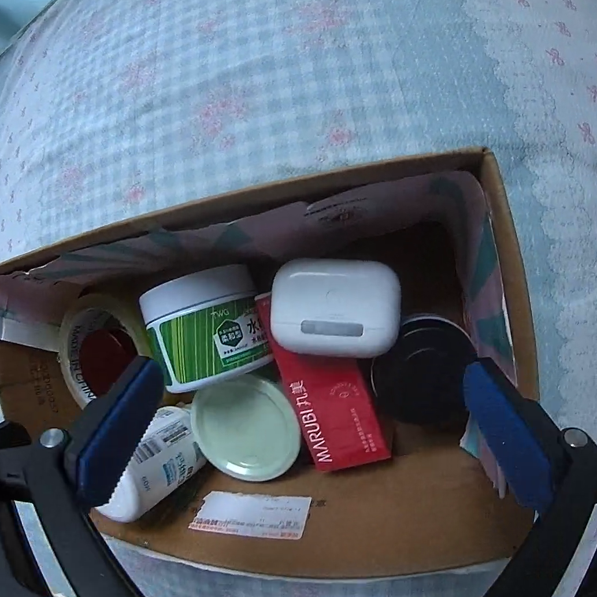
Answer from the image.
Input: If a printer prints this photo starting from its top edge, which of the pale green lid or the green-striped white jar gets printed first?
Output: the green-striped white jar
Input: If the camera panned left, would the green-striped white jar's distance from the centre of the view grow?
Output: no
Input: Would a small pan to the right move the green-striped white jar closer to the edge of the picture?
Output: yes
